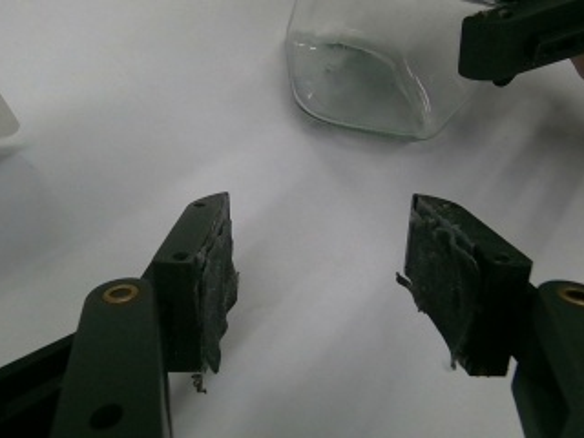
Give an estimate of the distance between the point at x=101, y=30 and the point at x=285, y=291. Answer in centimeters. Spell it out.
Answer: thirteen centimetres
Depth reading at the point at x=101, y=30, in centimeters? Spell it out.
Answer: sixteen centimetres
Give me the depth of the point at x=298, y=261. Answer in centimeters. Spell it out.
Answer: fourteen centimetres
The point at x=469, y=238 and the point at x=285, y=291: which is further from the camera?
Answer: the point at x=285, y=291
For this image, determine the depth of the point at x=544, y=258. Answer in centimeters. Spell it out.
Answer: eighteen centimetres
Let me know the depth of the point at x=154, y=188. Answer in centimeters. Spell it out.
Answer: fourteen centimetres
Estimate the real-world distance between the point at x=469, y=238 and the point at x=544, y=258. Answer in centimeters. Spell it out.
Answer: thirteen centimetres
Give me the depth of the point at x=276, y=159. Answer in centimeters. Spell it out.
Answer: sixteen centimetres
